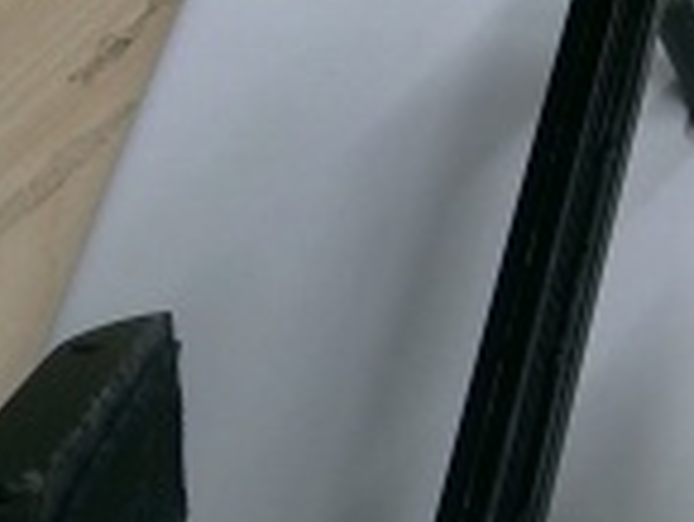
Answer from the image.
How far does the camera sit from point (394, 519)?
14.2 centimeters.
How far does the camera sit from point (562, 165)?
10.8 centimeters.
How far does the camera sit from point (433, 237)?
15.6 centimeters.
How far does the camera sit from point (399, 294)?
15.4 centimeters.
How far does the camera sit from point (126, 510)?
8.4 centimeters.
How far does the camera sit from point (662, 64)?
16.1 centimeters.
